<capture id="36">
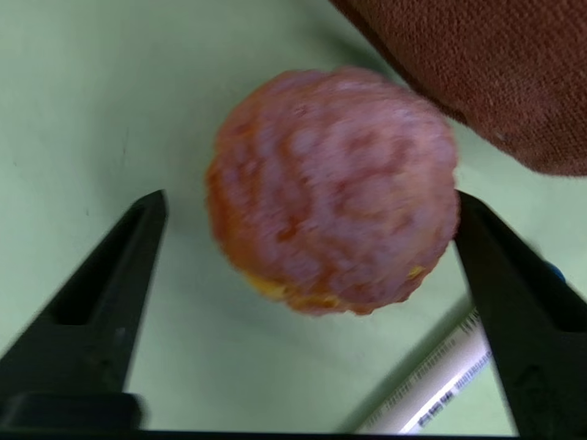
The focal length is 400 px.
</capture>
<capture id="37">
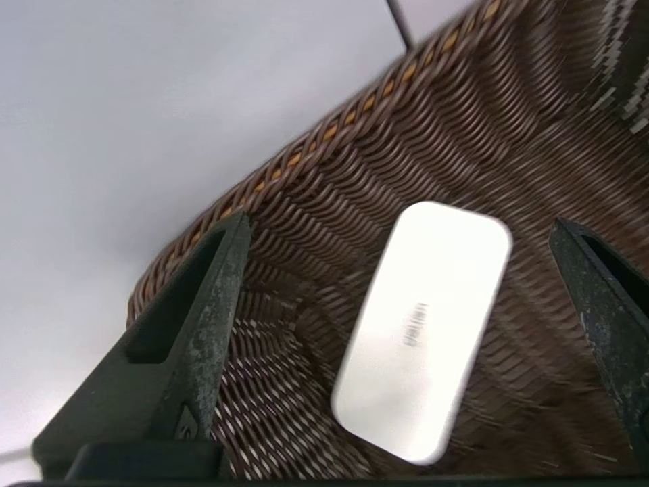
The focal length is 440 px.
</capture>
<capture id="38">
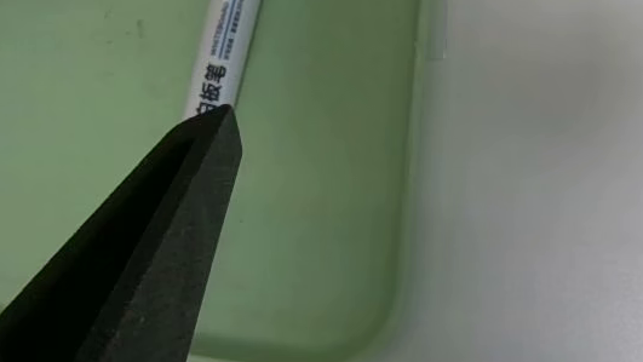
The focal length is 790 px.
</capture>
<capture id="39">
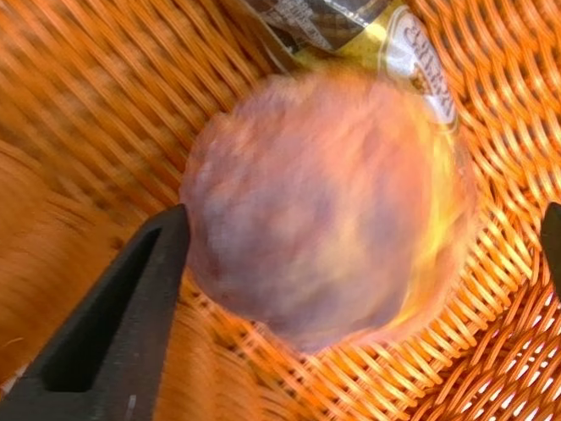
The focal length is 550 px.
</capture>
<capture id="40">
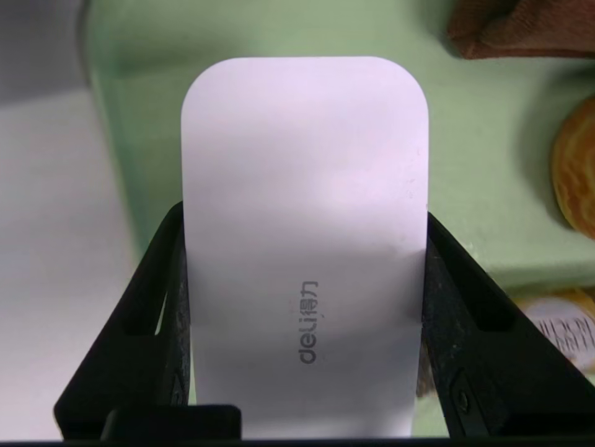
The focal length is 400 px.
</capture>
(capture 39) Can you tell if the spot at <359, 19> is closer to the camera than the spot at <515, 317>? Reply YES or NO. YES
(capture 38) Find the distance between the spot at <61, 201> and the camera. Roughly 31.1 cm
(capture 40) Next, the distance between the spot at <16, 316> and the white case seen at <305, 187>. Roughly 16.6 cm
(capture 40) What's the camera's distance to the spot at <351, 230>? Roughly 11.0 cm
